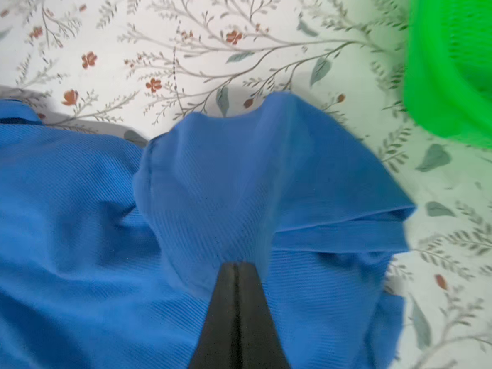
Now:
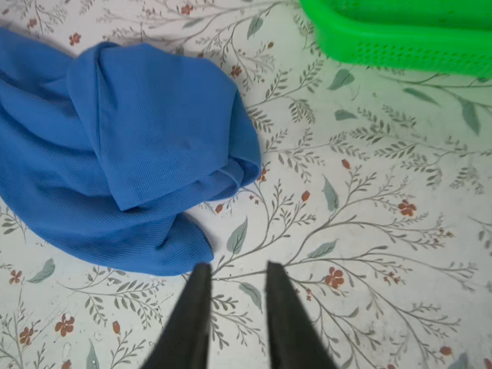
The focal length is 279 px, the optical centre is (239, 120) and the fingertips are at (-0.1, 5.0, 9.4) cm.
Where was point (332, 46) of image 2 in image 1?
[432, 119]
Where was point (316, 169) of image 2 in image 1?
[400, 285]
